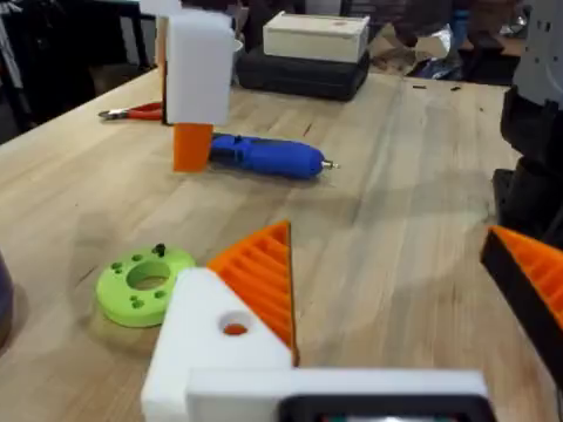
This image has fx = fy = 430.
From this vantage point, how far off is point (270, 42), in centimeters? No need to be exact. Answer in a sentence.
It's 81 cm away.
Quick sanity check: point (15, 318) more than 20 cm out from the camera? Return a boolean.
True
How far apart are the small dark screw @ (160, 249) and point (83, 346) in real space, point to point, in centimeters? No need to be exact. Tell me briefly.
~10 cm
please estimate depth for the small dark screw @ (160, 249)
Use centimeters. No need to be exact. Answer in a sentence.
It's roughly 40 cm from the lens.
